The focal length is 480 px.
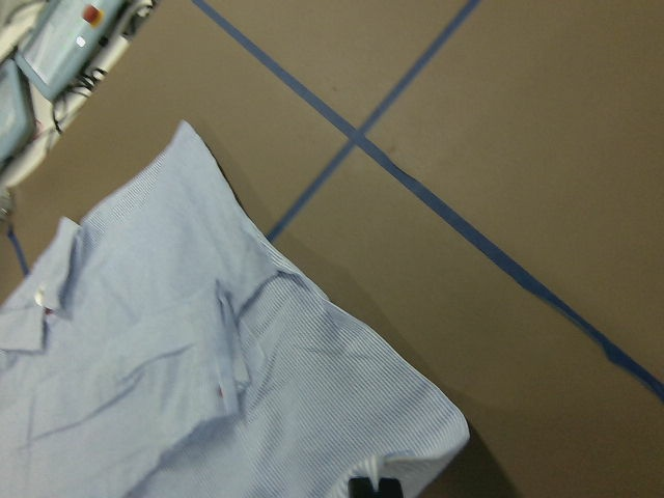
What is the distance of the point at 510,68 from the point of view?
0.374m

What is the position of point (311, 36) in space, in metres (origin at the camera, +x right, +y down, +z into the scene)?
(-0.022, -0.215, 0.489)

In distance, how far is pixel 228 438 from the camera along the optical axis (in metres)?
0.390

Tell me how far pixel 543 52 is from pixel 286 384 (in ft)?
1.063

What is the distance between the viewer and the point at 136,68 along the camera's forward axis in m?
0.627

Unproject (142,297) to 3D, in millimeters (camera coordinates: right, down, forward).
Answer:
(-195, 51, 490)

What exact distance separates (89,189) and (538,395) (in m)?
0.552

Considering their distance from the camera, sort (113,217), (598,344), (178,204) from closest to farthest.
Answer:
(598,344) → (178,204) → (113,217)

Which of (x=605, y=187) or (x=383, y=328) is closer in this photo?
(x=605, y=187)

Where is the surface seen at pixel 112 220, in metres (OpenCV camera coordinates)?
(-0.256, -0.031, 0.556)

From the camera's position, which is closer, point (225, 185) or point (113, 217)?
point (225, 185)

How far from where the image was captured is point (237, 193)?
0.475 metres

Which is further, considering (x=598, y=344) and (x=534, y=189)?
(x=534, y=189)

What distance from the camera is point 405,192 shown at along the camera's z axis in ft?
1.265

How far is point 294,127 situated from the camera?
464mm

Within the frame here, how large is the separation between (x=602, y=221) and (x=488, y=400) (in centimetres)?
13.8

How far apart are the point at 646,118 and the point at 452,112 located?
134mm

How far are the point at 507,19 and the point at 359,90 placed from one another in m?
0.134

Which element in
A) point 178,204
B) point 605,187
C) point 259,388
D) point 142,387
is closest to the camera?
point 605,187

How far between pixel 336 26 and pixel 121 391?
41.4 centimetres

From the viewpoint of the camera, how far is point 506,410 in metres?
0.305

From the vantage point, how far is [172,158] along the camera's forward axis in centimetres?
53.1

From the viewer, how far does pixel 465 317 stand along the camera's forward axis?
33.4cm
